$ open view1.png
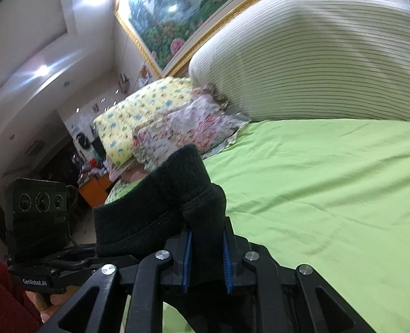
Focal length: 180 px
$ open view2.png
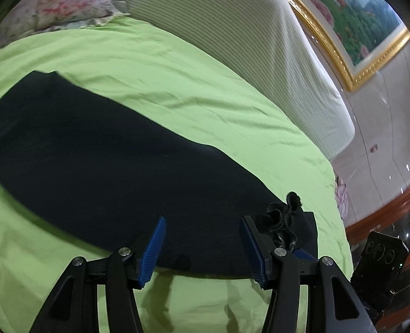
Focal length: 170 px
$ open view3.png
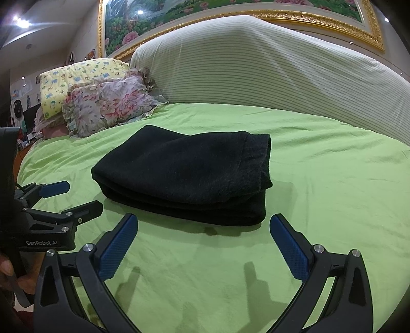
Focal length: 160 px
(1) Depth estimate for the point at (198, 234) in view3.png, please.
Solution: 16.8 centimeters.
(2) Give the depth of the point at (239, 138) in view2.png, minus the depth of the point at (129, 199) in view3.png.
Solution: 13.7 centimeters.
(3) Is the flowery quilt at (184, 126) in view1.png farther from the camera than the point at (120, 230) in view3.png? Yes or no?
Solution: Yes.
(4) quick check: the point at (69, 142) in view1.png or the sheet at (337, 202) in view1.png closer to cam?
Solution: The sheet at (337, 202) in view1.png.
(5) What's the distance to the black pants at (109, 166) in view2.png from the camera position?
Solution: 14.4 centimeters.
